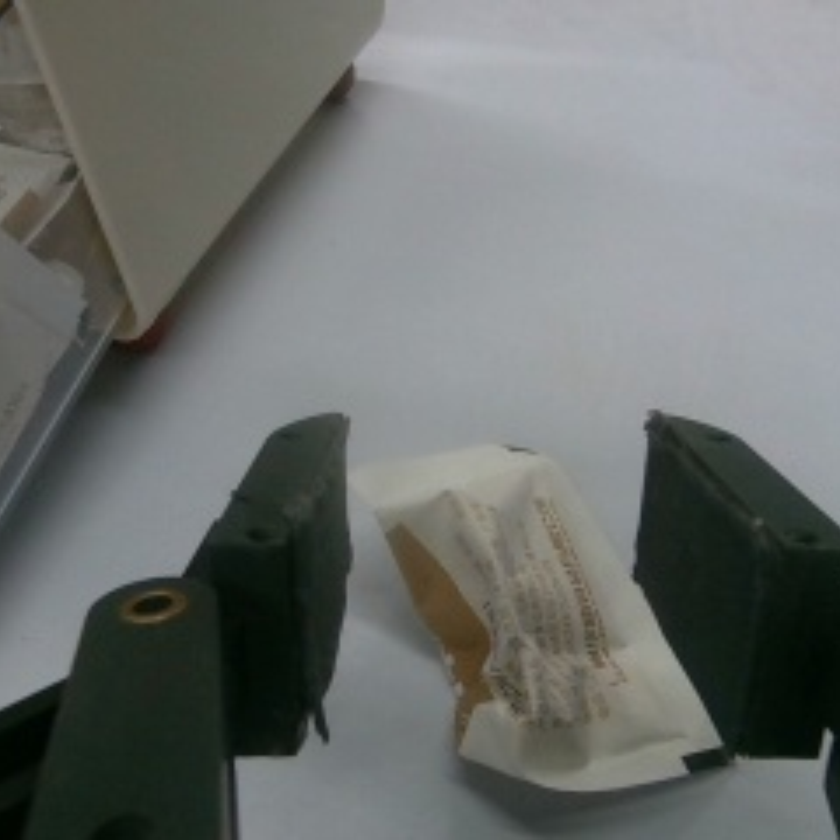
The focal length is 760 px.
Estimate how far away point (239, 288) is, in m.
0.191
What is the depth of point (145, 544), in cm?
14.5
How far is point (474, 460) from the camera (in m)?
0.138
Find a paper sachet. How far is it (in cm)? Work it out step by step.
Pixel: (582, 719)
Opposite edges: (467, 448), (606, 788)
Size in pixels = √((606 − 467)² + (788 − 448)²) = 367 px
True size ≈ 6.0 cm
Depth = focal length × true size / size in pixels = 760 × 6.0 / 367 = 12.4 cm
